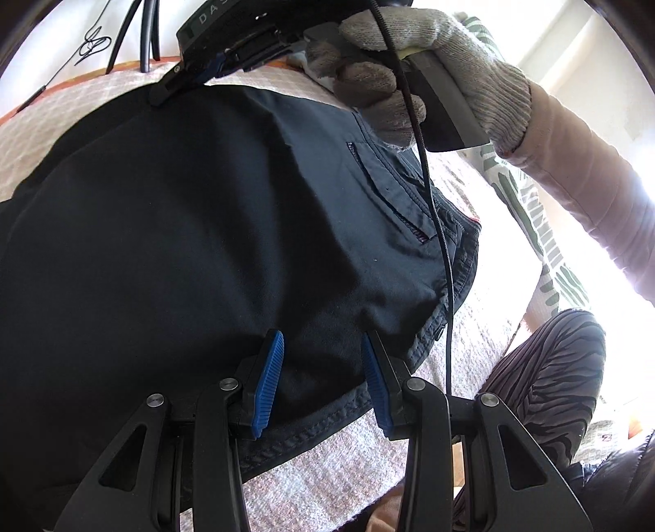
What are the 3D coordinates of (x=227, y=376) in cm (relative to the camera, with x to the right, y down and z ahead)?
(-4.4, 4.9, 10.2)

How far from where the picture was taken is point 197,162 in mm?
129

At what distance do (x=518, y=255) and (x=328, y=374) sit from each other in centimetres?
42.3

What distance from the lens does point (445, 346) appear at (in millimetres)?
173

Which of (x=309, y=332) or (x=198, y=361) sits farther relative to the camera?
(x=309, y=332)

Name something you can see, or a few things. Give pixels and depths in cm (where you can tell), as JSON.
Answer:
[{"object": "plaid blanket", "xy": [339, 471], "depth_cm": 10.2}, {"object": "black cable", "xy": [430, 202]}]

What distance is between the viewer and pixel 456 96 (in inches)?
3.72

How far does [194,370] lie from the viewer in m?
0.097

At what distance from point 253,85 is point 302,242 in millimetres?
283

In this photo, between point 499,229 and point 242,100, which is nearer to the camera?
point 242,100

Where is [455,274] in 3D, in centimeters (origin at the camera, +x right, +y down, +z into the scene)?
(11.0, 0.3, 19.0)

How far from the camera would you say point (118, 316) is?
8.7cm

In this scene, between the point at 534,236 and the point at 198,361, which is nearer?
the point at 198,361

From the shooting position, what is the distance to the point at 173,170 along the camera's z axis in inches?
4.81

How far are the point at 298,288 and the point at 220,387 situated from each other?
73 millimetres

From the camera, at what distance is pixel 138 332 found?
0.090m

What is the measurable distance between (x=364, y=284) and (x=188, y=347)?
0.338 ft

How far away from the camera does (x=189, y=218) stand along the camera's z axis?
12.1 cm
